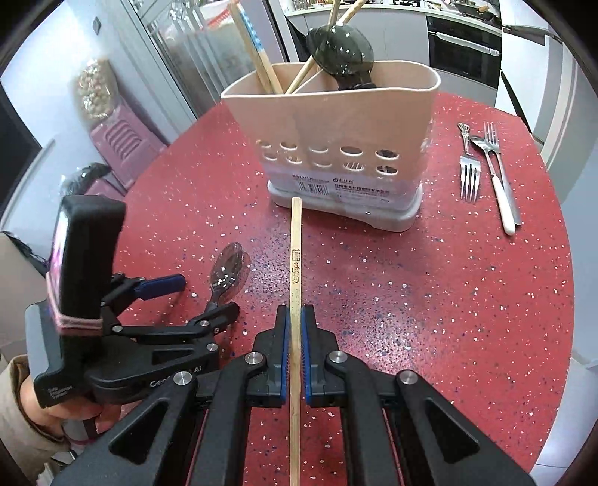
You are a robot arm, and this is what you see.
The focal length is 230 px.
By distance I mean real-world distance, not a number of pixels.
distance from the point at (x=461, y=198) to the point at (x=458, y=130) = 6.3 inches.
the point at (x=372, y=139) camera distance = 4.9 inches.
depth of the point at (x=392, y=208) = 6.9 inches.
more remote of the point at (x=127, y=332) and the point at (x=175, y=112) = The point at (x=175, y=112).
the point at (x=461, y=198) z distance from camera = 7.5 inches.
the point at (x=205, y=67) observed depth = 23.1 inches.
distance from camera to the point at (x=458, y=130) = 9.6 inches.
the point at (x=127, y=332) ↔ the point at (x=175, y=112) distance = 47.4 inches.
